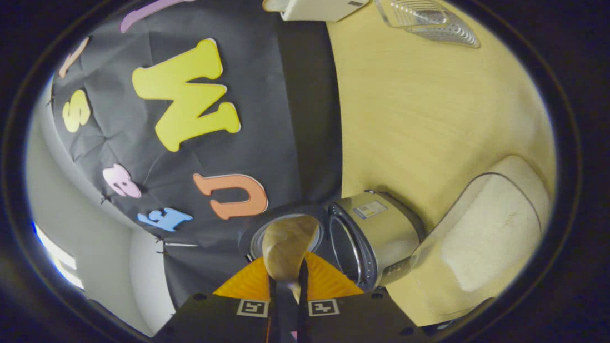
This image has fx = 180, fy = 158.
How much extra distance from the camera does point (270, 162) have compared with point (345, 89)?
Answer: 5.6 inches
How much extra distance from the camera does point (175, 273) have compared with point (410, 244)?
Answer: 11.7 inches
How much extra distance from the camera does point (318, 127) have compared with point (418, 163)?
Answer: 11.3 inches
How much distance separates the camera from point (238, 206)?
Answer: 30.1 inches
